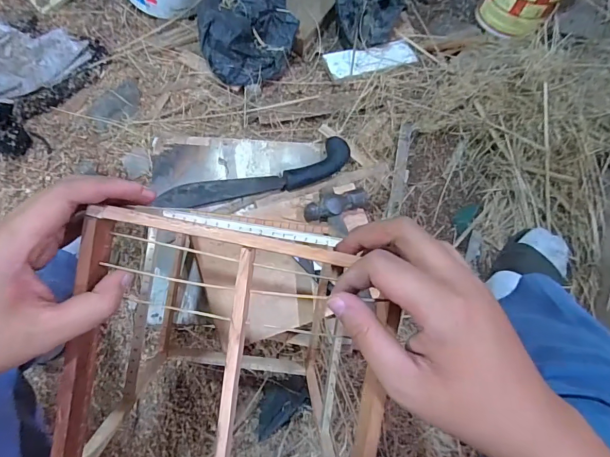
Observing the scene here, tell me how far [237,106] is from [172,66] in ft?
0.697

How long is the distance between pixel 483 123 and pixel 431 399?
810 mm

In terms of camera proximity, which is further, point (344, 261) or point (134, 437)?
point (134, 437)

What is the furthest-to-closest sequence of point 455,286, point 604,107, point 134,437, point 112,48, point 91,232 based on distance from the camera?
1. point 112,48
2. point 604,107
3. point 134,437
4. point 91,232
5. point 455,286

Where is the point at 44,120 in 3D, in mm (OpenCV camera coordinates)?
(-612, -253, 842)

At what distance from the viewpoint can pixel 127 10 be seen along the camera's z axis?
0.960 m

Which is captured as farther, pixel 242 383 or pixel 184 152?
pixel 242 383

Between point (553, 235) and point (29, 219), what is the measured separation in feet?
2.921

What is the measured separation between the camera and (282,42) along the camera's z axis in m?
0.915

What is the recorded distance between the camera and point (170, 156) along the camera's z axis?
0.622 m

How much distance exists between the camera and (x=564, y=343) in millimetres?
451

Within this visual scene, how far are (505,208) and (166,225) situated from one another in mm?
803

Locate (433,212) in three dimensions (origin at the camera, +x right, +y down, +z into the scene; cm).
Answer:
(29.3, -3.9, 91.0)

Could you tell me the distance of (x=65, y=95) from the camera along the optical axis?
2.817 ft

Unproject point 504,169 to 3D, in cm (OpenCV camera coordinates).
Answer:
(43.2, -13.1, 86.6)

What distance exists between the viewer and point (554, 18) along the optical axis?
3.053ft

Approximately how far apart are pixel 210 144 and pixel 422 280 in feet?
1.686

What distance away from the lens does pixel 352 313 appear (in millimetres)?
239

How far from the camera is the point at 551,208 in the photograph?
0.818 meters

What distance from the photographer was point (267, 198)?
2.092ft

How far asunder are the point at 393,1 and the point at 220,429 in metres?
1.032

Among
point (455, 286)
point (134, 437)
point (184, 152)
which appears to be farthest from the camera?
point (134, 437)
